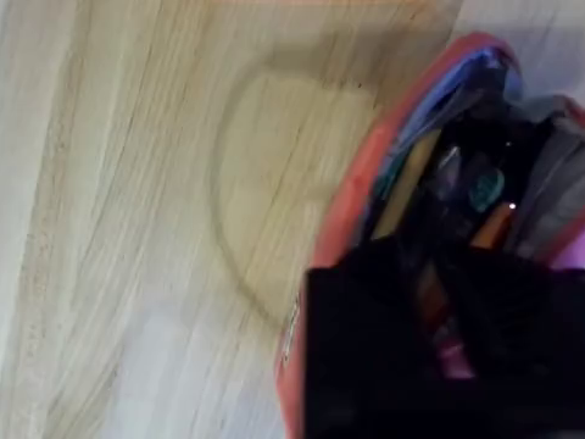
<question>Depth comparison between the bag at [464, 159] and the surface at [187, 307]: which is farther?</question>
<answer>surface at [187, 307]</answer>
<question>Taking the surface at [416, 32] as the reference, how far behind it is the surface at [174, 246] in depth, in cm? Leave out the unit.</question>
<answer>5.7</answer>
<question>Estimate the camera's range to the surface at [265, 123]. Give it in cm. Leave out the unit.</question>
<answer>27.0</answer>
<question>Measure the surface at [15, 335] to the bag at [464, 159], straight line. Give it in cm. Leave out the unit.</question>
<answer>34.0</answer>
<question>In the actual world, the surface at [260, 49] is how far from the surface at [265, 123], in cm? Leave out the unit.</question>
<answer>4.3</answer>
